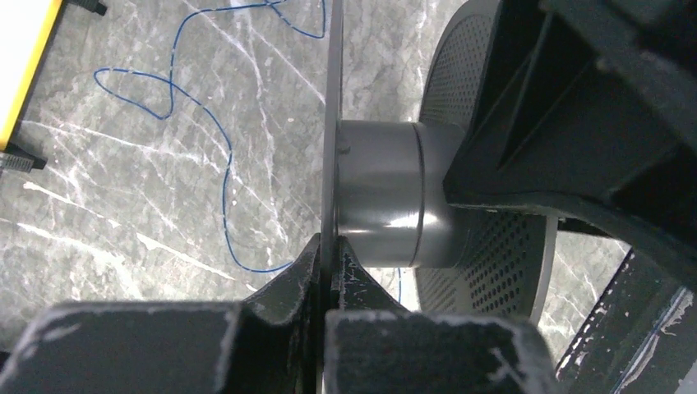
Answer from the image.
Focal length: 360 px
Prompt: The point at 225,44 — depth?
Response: That's 31.4 cm.

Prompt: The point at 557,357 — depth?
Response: That's 35.8 cm.

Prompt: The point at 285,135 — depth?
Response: That's 32.5 cm.

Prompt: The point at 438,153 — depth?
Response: That's 16.1 cm.

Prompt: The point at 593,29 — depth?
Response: That's 6.3 cm.

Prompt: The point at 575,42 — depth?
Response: That's 7.7 cm.

